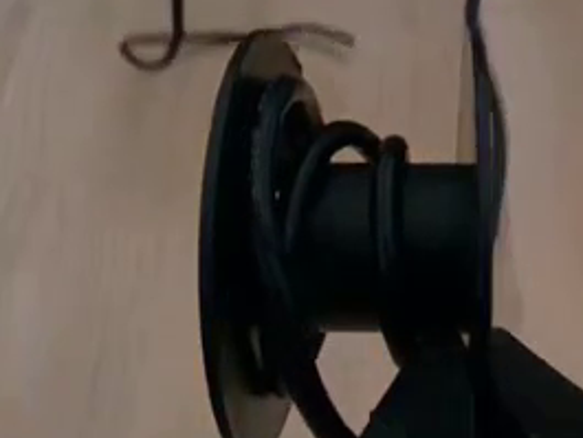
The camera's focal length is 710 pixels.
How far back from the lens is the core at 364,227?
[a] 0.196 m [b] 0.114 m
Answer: [b] 0.114 m
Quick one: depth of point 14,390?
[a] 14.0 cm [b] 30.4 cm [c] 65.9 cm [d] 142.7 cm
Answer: [b] 30.4 cm
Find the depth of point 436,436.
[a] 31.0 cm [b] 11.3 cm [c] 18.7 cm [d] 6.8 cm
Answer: [d] 6.8 cm
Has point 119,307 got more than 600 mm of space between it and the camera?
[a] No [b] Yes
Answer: [a] No
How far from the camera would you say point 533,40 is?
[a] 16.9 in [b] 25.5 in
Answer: [a] 16.9 in
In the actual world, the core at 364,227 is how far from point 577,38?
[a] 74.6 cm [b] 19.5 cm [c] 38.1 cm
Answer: [c] 38.1 cm
